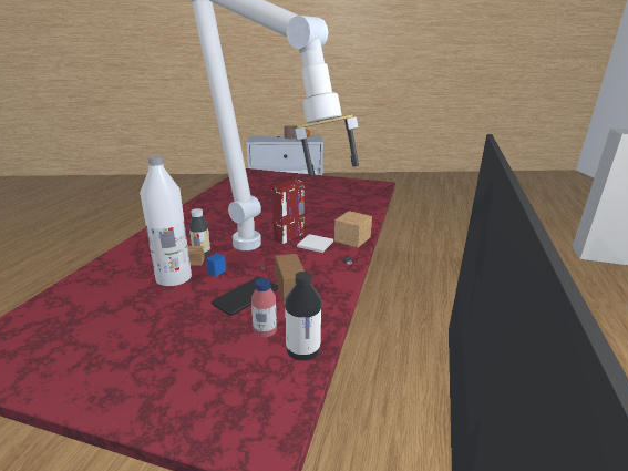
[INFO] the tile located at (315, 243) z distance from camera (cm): 120.8
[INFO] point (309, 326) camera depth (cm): 73.7
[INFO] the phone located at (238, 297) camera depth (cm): 94.2
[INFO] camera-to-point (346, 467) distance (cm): 135.1
